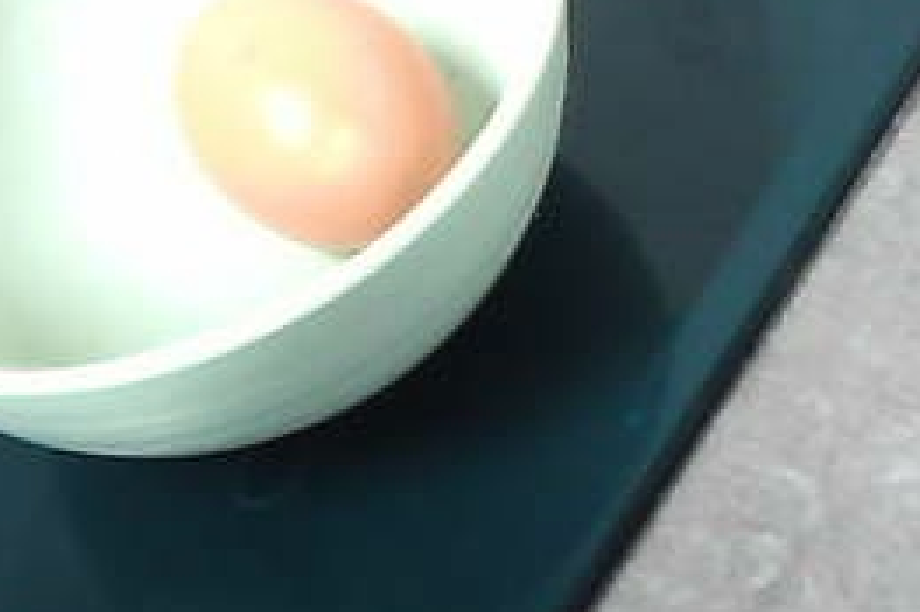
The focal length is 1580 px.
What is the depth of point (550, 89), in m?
0.24
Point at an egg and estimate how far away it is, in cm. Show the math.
Position in the image: (316, 106)
Edges: (226, 191), (394, 23)
Apparent size = √((394 − 226)² + (191 − 23)²) = 238 px
Real size ≈ 3.9 cm
Distance from the camera = focal length × real size / apparent size = 1580 × 3.9 / 238 = 25.9 cm
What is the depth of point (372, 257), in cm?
21.5
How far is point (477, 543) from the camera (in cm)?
25.7
